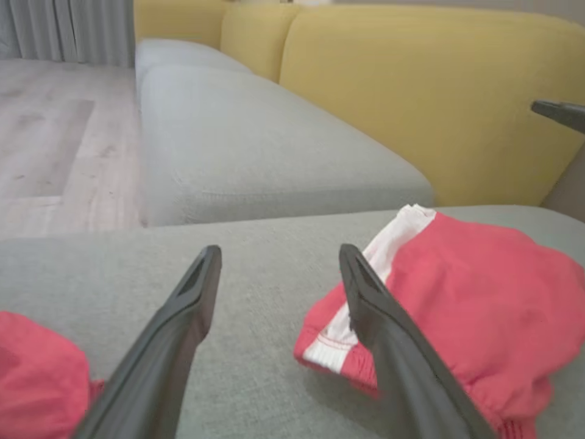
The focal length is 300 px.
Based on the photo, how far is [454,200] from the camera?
0.674 meters

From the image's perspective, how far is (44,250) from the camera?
9.10 inches

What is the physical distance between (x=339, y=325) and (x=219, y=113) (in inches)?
24.53

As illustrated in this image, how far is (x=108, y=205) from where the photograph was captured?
92.0 cm

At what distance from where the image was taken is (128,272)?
222 millimetres

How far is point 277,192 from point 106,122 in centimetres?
146.9

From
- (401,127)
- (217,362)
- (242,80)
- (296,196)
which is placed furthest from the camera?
(242,80)

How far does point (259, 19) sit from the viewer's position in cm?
158.1

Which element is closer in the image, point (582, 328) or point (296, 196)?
point (582, 328)

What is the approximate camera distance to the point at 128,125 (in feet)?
4.985

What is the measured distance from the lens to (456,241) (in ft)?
0.995

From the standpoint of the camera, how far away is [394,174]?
2.009 ft

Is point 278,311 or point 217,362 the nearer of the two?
point 217,362

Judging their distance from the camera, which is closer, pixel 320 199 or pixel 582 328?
pixel 582 328

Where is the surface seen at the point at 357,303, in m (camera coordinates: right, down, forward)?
(0.018, 0.024, 0.084)

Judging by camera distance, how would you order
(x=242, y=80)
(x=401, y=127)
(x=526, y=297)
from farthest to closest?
1. (x=242, y=80)
2. (x=401, y=127)
3. (x=526, y=297)

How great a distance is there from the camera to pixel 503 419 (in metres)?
0.128

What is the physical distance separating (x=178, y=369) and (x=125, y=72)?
125.40 inches

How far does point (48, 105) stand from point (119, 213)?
1230 millimetres

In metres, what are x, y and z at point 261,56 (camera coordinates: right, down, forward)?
(-0.162, -0.847, 1.566)

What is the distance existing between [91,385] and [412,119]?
2.644 feet

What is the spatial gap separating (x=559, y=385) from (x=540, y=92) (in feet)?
1.835

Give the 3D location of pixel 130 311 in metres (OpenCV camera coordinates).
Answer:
(-0.107, 0.061, 0.189)
